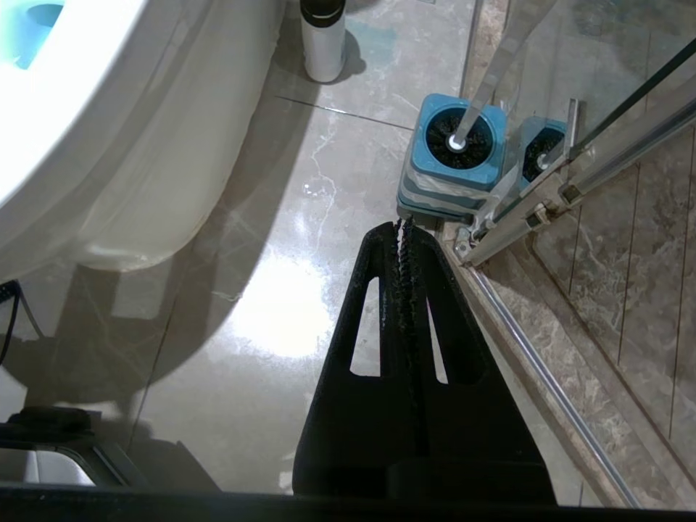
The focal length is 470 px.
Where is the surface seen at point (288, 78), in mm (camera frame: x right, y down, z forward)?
(-93, -284, 728)

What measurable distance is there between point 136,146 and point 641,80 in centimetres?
36.7

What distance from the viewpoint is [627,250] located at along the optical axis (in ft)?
2.217

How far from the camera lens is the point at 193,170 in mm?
594

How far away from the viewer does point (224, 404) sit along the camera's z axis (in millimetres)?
629

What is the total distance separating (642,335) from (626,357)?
0.137ft

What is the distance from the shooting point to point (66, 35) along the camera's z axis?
0.284 m

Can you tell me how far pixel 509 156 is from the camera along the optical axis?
1.670 ft

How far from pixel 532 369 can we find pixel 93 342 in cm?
59.2

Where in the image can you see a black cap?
[323, 11]

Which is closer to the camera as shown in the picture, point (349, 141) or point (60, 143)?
point (60, 143)

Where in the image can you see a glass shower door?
(611, 109)

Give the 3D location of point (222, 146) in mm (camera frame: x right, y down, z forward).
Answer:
(-172, -157, 639)

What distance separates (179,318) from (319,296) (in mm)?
196

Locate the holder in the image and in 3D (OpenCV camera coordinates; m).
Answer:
[452,173], at (0.116, -0.098, 0.523)

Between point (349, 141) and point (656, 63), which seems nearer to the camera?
point (656, 63)

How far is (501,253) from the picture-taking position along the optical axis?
62.4 centimetres

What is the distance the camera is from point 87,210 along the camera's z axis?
36.3cm

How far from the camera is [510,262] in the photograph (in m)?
0.630

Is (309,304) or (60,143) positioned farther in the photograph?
(309,304)
